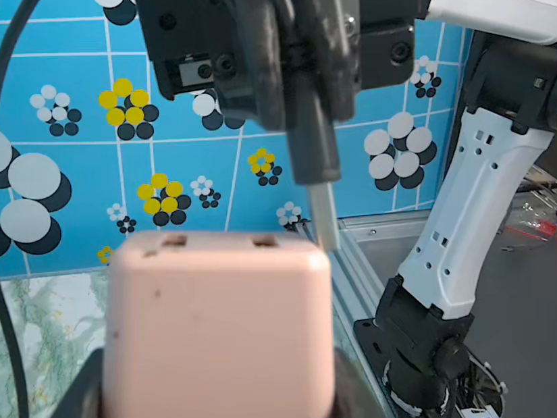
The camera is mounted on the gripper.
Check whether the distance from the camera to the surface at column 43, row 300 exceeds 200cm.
No.
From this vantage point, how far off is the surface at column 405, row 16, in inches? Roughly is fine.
7in.
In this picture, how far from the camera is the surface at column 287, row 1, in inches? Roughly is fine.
4in.
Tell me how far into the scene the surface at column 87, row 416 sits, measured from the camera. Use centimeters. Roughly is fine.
8cm.
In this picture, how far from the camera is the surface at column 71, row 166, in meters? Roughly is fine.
0.68m.
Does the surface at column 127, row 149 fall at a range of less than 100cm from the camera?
Yes.
